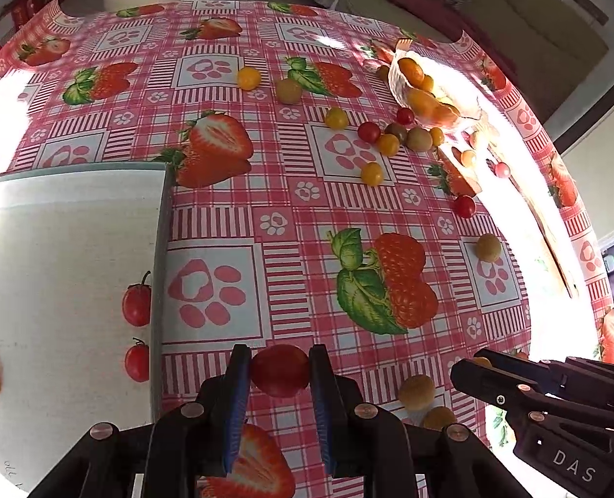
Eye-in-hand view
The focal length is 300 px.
Question: Compare the depth of point <274, 82> and point <145, 254>. Which is farther?
Answer: Point <274, 82> is further away.

Question: Camera-to-point <305, 321> range, in m? A rough figure will do.
Answer: It's about 0.18 m away.

Question: which one closer to camera, point <511, 370> or point <226, 394>?
Answer: It's point <226, 394>.

Question: Need depth of point <285, 328> from the camera. Give it in m. A rough figure will do.
Answer: Somewhere near 0.18 m.

Question: Give me the range from the camera to point <421, 217>. Give it in m. A rough figure will do.
Answer: I'd say 0.25 m.

Question: How distant is point <145, 254> from point <511, 370>, in m? A rough figure will do.
Answer: Around 0.24 m, point to point.

